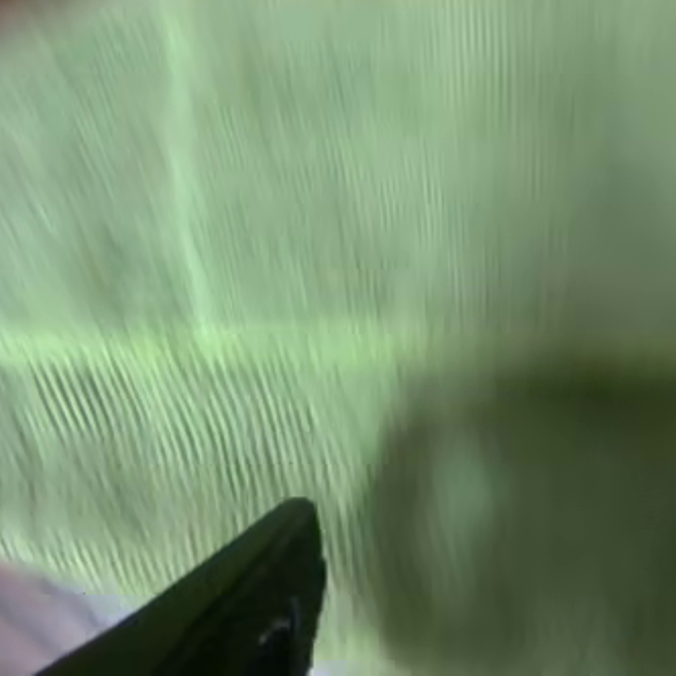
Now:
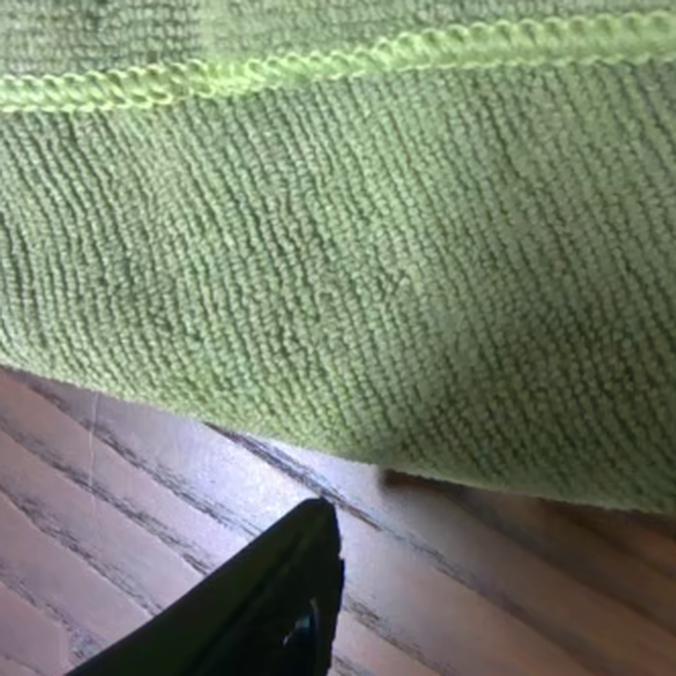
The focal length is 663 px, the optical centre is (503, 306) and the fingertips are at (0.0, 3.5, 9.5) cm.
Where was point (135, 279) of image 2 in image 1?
[127, 502]
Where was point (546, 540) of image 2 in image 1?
out of view
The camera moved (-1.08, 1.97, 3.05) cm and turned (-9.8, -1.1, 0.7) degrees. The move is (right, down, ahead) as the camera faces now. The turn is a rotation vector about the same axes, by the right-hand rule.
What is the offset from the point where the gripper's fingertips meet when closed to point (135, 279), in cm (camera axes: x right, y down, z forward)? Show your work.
Same point in image 1: (127, 502)
Lens distortion: small
Without the rotation = (127, 502) rotated by (9.8, 1.1, -0.7) degrees = (158, 386)
Shift in y = 386 - 279 = 107 px
Pixels from centre = 386 - 306 = 80 px
Depth = (focal length * move down - pixels from centre * move ahead) / shift = (663 * 1.97 - 80 * 3.05) / 107 = (1306.11 - 244) / 107 = 1062.11 / 107 = 9.9 cm
Right of the camera = (x - centre x) * depth / focal length = (135 - 503) * 9.9 / 663 = -5.5 cm
Down from the camera = (y - centre y) * depth / focal length = (279 - 306) * 9.9 / 663 = -0.4 cm
From the fingertips = (right, down, depth) - fingertips = (-5.5, -0.4, 9.9) - (0.0, 3.5, 9.5) = (-5.5, -3.9, 0.4) cm
If I closed now, would that point be between the fingertips? no
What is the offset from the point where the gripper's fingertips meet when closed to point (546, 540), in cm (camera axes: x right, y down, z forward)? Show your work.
Same point in image 1: out of view, so can't triangulate
Depth: about 10.8 cm
Right of the camera = (x - centre x) * depth / focal length = (546 - 503) * 10.8 / 663 = 0.7 cm
Down from the camera = (y - centre y) * depth / focal length = (540 - 306) * 10.8 / 663 = 3.8 cm
From the fingertips = (right, down, depth) - fingertips = (0.7, 3.8, 10.8) - (0.0, 3.5, 9.5) = (0.7, 0.3, 1.3) cm
If I closed now, would that point be between the fingertips? maybe
